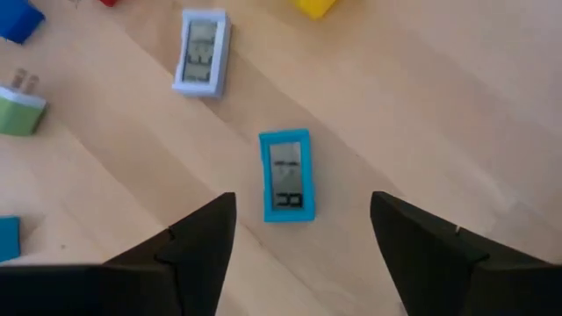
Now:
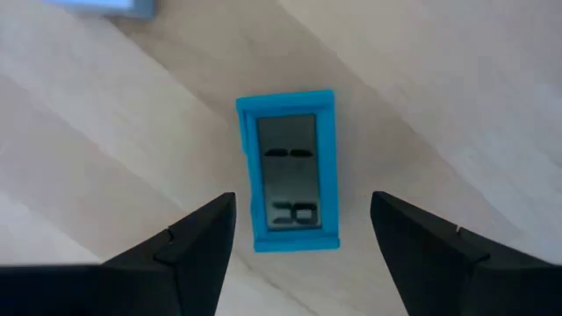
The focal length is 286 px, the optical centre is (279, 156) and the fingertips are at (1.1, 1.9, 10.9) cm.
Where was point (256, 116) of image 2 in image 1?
[269, 142]
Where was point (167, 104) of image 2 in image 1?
[224, 141]
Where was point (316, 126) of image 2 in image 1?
[299, 148]
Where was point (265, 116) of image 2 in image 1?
[273, 142]
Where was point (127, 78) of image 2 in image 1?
[205, 128]
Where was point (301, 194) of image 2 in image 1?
[293, 188]
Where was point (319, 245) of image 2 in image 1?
[302, 218]
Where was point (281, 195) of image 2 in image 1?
[281, 188]
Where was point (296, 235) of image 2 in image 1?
[289, 212]
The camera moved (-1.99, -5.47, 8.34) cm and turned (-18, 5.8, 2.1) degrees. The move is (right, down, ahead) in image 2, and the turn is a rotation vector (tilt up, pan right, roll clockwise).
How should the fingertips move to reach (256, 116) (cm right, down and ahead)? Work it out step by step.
Same point in image 1: (269, 142)
Lens distortion: small
Corrected for the turn = (269, 142) rotated by (18, -5.8, -2.1) degrees = (236, 48)
Shift in y = 48 - 116 = -68 px
Pixels from centre = 48 - 156 = -108 px
Depth = (focal length * move down - pixels from centre * move ahead) / shift = (286 * (-5.47) - (-108) * 8.34) / (-68) = (-1564.42 - (-900.72)) / (-68) = -663.7 / (-68) = 9.8 cm
Right of the camera = (x - centre x) * depth / focal length = (256 - 279) * 9.8 / 286 = -0.8 cm
Down from the camera = (y - centre y) * depth / focal length = (116 - 156) * 9.8 / 286 = -1.4 cm
From the fingertips = (right, down, depth) - fingertips = (-0.8, -1.4, 9.8) - (1.1, 1.9, 10.9) = (-1.9, -3.3, -1.1) cm
Between the fingers? no
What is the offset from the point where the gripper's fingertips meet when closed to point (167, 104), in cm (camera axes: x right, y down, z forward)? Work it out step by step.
Same point in image 1: (224, 141)
Lens distortion: small
Corrected for the turn = (224, 141) rotated by (18, -5.8, -2.1) degrees = (186, 47)
Shift in y = 47 - 104 = -57 px
Pixels from centre = 47 - 156 = -109 px
Depth = (focal length * move down - pixels from centre * move ahead) / shift = (286 * (-5.47) - (-109) * 8.34) / (-57) = (-1564.42 - (-909.06)) / (-57) = -655.36 / (-57) = 11.5 cm
Right of the camera = (x - centre x) * depth / focal length = (167 - 279) * 11.5 / 286 = -4.5 cm
Down from the camera = (y - centre y) * depth / focal length = (104 - 156) * 11.5 / 286 = -2.1 cm
From the fingertips = (right, down, depth) - fingertips = (-4.5, -2.1, 11.5) - (1.1, 1.9, 10.9) = (-5.6, -4.0, 0.6) cm
Between the fingers? no
